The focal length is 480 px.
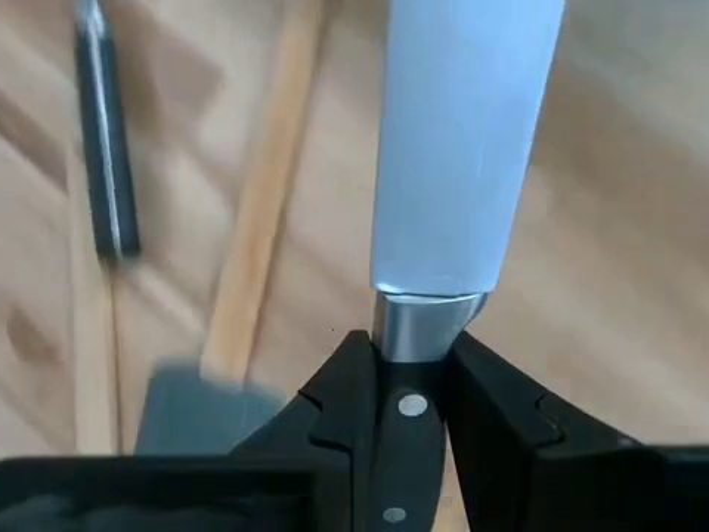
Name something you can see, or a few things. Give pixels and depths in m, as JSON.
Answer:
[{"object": "black-handled knife", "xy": [464, 164], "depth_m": 0.078}]

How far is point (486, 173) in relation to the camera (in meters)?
0.078

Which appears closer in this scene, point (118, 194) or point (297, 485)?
point (297, 485)

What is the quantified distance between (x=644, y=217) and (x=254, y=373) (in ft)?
0.530

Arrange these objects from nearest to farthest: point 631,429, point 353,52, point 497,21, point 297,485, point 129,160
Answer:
point 297,485, point 497,21, point 631,429, point 353,52, point 129,160

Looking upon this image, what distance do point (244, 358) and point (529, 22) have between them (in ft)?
0.555

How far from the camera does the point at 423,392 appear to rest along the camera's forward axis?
0.092m

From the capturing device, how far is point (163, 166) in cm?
21.1

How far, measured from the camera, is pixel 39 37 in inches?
8.93

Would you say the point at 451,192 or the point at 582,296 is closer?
the point at 451,192

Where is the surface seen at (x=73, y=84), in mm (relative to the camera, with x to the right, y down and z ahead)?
(-130, -84, 222)

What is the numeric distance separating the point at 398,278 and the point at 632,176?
0.419 feet

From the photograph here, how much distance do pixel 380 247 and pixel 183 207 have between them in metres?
0.148

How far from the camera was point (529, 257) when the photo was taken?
17.6 centimetres

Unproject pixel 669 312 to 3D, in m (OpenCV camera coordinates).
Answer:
(0.112, 0.016, 0.165)

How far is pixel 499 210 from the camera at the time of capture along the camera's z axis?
82 mm

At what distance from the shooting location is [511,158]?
0.255ft

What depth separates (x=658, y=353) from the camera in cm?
16.6
